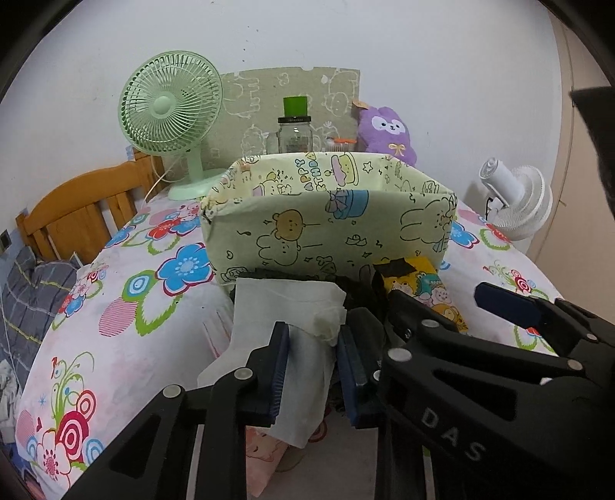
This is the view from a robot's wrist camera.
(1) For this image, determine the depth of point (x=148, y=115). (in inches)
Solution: 10.9
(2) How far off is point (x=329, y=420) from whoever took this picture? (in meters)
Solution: 0.126
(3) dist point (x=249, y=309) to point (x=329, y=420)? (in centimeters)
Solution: 8.6
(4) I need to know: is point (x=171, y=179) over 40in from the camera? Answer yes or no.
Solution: No.
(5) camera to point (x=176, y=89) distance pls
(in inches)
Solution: 10.5
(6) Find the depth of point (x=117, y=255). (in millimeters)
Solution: 280
